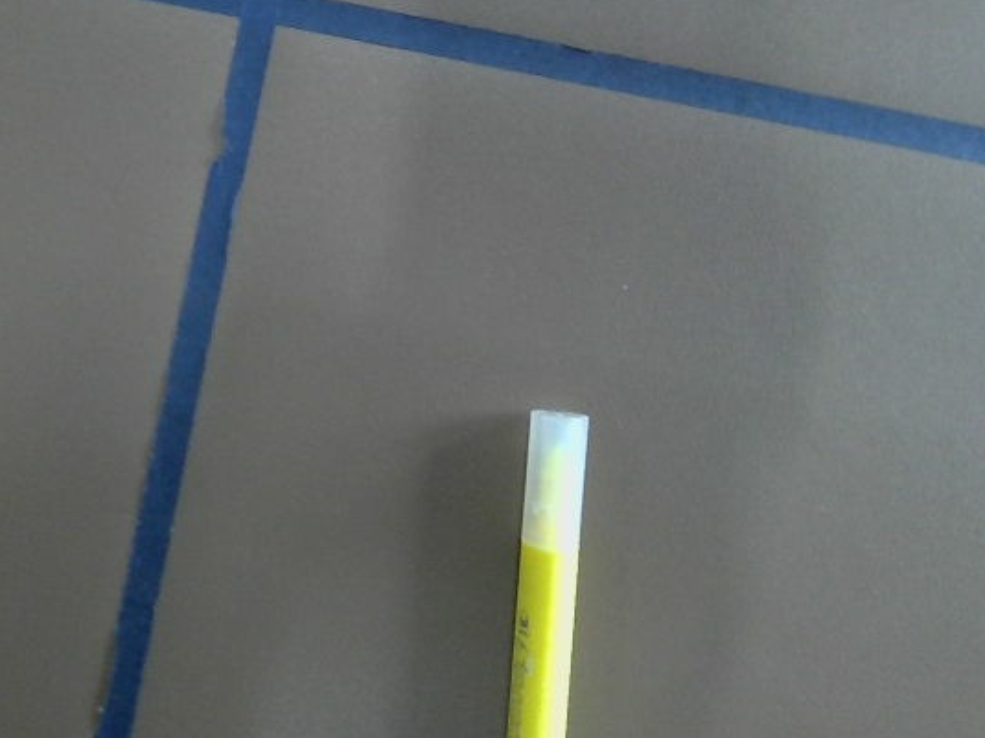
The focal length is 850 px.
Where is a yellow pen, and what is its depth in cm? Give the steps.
Position in the image: (553, 495)
Opposite edges: (519, 580), (574, 584)
Span in the image = sqrt((574 - 519)**2 + (584 - 580)**2) = 55 px
Actual span ~ 1.5 cm
Distance = focal length * actual span / span in the image = 850 * 1.5 / 55 = 23.2 cm
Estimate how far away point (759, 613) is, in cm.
24.1
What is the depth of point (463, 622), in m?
0.239
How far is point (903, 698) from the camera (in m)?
0.242
